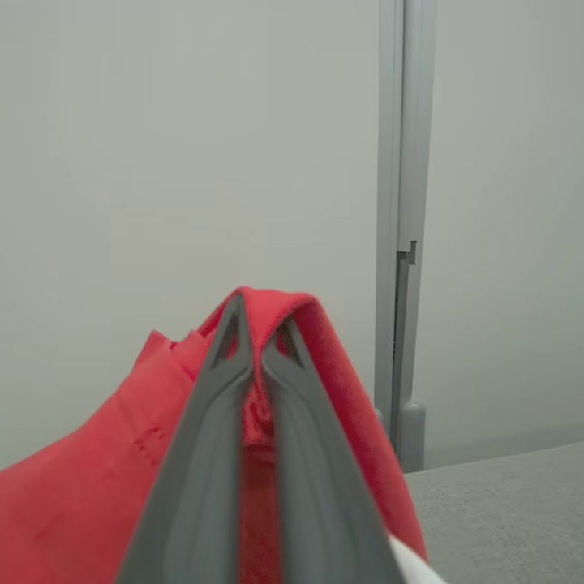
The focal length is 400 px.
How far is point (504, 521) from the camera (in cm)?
28.5
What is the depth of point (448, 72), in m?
0.490
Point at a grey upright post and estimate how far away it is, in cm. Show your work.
Pixel: (401, 203)
Edges: (377, 235), (423, 236)
Size in pixels = √((423 - 377)² + (236 - 235)²) = 46 px
Real size ≈ 6.6 cm
Depth = focal length · real size / size in pixels = 400 · 6.6 / 46 = 57.4 cm
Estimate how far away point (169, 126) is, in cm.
47.0
